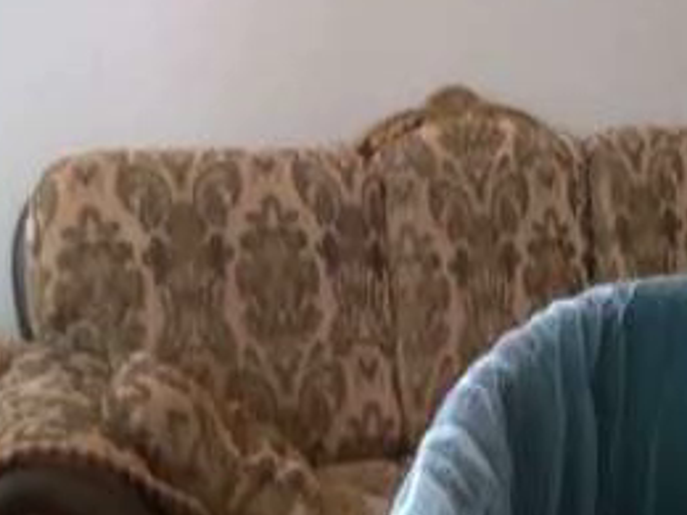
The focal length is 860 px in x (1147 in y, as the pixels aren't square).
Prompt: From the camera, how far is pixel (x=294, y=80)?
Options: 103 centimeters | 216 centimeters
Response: 216 centimeters

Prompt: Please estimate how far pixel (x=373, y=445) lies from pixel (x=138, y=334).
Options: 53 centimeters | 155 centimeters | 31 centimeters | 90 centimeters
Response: 53 centimeters

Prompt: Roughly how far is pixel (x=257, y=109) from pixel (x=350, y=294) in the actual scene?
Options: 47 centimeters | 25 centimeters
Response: 47 centimeters

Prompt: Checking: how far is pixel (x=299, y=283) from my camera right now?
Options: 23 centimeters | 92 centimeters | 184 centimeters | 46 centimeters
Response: 184 centimeters

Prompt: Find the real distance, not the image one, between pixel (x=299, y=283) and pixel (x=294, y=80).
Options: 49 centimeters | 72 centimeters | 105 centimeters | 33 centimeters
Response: 49 centimeters

